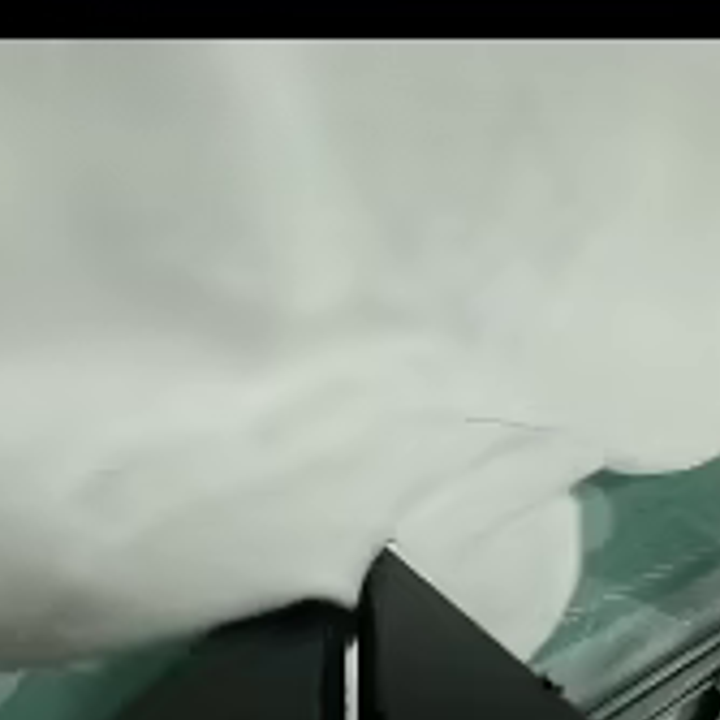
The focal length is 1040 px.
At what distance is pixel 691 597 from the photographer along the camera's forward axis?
44.7cm

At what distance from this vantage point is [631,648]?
0.420m

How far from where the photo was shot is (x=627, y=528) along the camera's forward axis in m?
0.357

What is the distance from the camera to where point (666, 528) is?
0.386 metres

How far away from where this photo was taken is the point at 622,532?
356mm
